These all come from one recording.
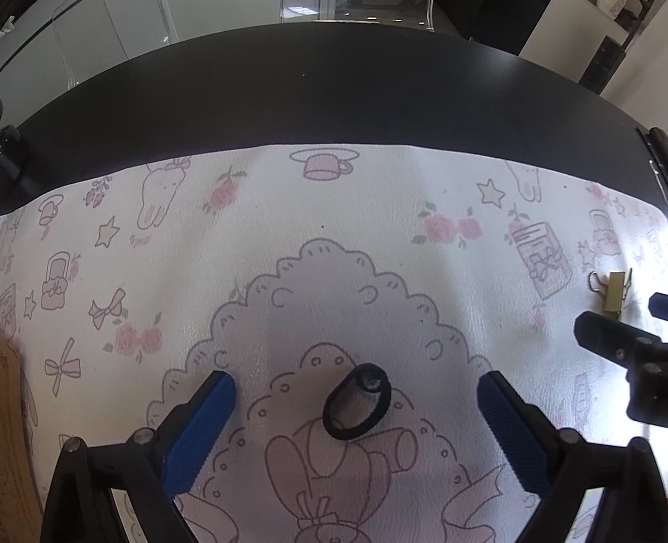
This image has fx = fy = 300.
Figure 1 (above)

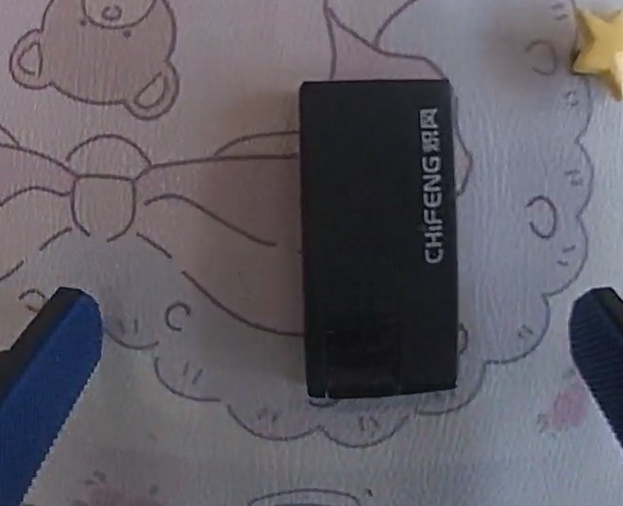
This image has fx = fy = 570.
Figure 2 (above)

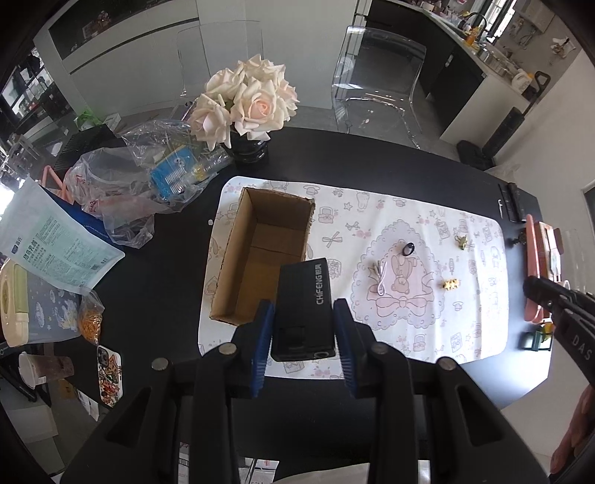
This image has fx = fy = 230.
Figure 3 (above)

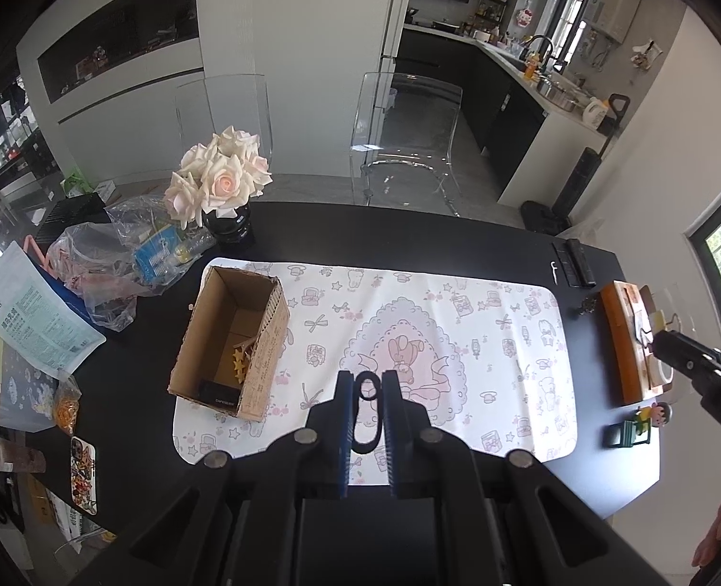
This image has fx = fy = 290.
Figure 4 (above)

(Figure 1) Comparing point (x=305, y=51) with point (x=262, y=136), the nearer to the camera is point (x=262, y=136).
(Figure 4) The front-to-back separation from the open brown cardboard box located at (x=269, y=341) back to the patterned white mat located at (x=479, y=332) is 12.9 centimetres.
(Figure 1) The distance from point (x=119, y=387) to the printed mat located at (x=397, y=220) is 16.1 centimetres.
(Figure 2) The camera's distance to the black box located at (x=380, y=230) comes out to 11.3 centimetres.
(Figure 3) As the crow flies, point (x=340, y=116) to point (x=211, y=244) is 87.1 centimetres.
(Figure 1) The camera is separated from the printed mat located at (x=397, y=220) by 13.8 centimetres.
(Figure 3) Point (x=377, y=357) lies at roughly 6.8 centimetres from the camera.
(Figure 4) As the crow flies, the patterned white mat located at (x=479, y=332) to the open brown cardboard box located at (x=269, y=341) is 38.6 centimetres.
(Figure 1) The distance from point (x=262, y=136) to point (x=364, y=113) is 6.2 centimetres.
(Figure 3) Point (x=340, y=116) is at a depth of 94.3 centimetres.
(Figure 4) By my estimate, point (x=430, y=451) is 6.9 centimetres from the camera.
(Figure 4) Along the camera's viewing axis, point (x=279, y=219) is 61.4 centimetres out.
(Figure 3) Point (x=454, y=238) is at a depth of 48.1 centimetres.
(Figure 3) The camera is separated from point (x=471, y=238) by 48.7 centimetres.
